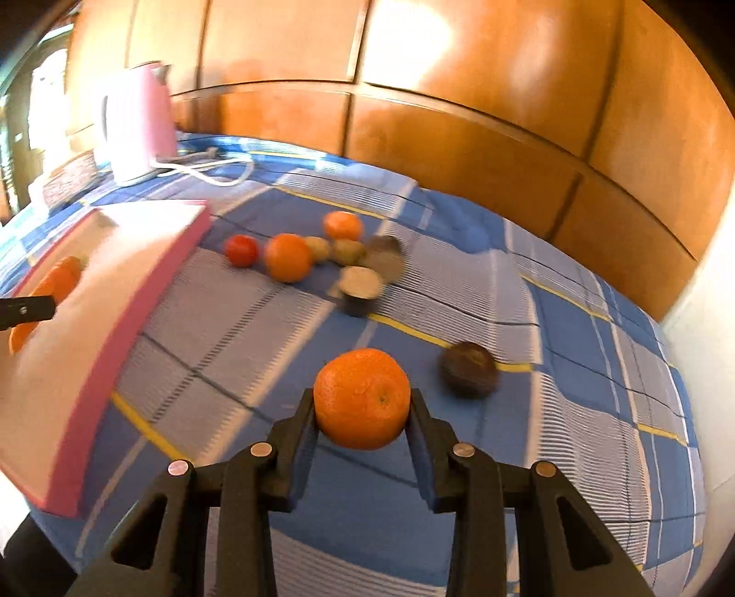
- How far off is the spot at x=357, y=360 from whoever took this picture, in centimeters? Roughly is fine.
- Around 11cm.
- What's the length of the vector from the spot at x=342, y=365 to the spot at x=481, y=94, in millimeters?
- I'd say 439mm.
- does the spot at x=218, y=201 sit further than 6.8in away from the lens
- Yes.
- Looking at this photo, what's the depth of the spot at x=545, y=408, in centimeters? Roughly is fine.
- Depth: 16cm.
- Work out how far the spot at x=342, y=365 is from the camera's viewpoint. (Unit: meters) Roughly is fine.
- The spot at x=342, y=365 sits about 0.11m away.
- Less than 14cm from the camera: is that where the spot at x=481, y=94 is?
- No.
